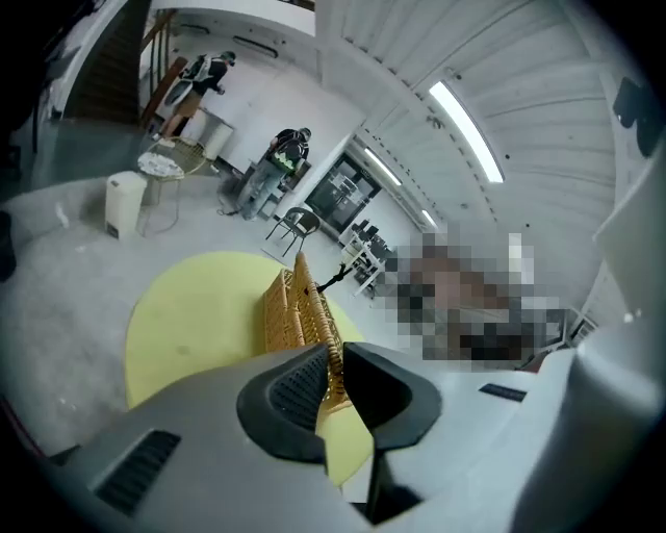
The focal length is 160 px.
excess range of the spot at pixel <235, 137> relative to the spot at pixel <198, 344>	2.12 m
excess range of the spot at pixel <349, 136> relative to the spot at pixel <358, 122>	0.48 m
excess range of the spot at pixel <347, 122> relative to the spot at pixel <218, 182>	0.47 m
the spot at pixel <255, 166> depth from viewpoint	2.31 m
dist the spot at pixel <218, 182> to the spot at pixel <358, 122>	2.81 m
